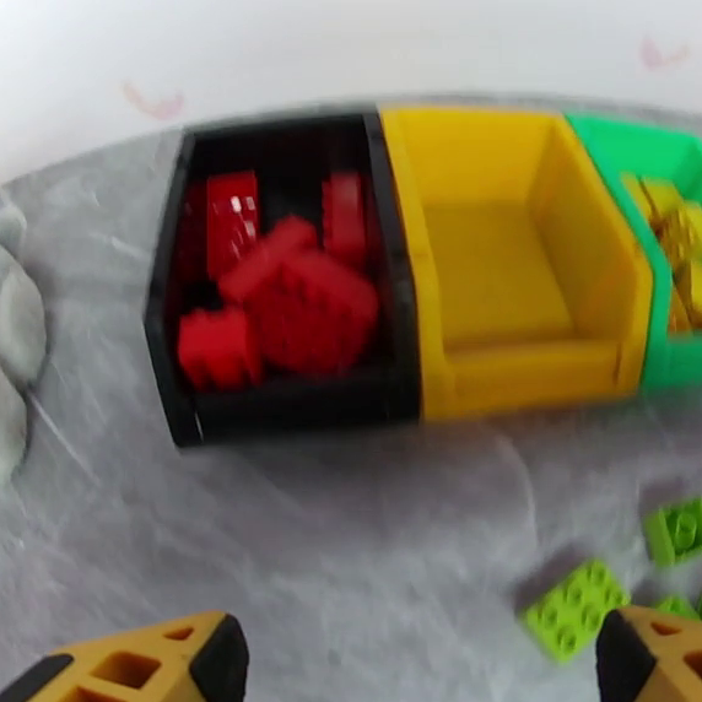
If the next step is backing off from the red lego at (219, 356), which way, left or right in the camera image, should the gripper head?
right
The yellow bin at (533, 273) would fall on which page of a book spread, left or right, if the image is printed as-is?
right
